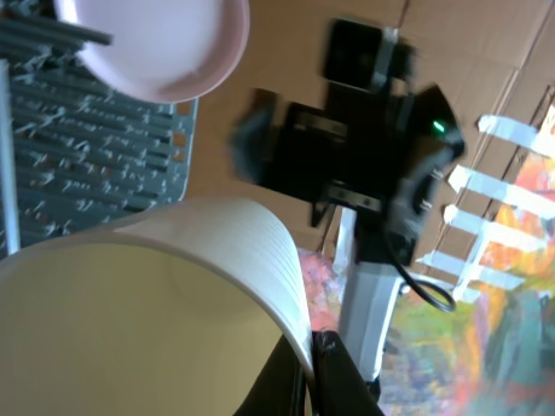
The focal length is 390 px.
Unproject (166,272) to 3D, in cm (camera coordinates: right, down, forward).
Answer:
(-4.2, 2.4, 15.3)

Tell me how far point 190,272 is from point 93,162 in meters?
0.373

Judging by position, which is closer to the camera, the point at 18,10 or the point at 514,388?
the point at 18,10

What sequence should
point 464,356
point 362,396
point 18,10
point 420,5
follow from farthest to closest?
1. point 464,356
2. point 420,5
3. point 18,10
4. point 362,396

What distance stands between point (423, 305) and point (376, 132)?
3.108ft

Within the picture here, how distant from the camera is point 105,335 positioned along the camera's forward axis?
12.7cm

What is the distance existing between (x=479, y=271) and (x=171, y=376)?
1.071m

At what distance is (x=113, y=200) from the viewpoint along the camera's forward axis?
0.511m

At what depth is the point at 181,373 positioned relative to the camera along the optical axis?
0.455 ft

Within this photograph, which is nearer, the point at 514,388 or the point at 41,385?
the point at 41,385

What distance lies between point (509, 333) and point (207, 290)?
1.226m

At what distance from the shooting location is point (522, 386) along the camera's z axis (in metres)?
1.171

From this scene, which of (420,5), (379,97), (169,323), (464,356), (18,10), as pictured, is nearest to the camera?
(169,323)

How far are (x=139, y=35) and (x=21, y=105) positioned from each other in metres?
0.135

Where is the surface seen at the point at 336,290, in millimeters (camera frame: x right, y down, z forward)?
(163, 225, 1063)

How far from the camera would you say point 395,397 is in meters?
1.242

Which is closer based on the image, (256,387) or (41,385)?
(256,387)

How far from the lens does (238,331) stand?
0.152m

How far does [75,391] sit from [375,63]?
241mm

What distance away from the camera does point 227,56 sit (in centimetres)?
44.1

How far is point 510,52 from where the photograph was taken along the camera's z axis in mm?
788

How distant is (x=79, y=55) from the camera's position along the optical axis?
41.0 cm

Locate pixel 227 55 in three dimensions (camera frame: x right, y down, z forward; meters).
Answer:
(-0.054, -0.170, 0.441)
